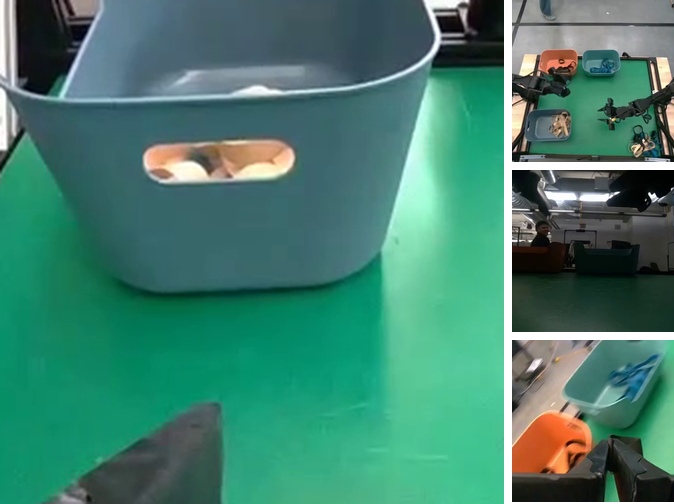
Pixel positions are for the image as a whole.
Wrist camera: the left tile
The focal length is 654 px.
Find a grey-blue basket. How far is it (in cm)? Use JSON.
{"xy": [223, 135], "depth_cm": 25.5}
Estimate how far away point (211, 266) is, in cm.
31.8
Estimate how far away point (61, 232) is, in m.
0.38
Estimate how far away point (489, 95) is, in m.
0.47
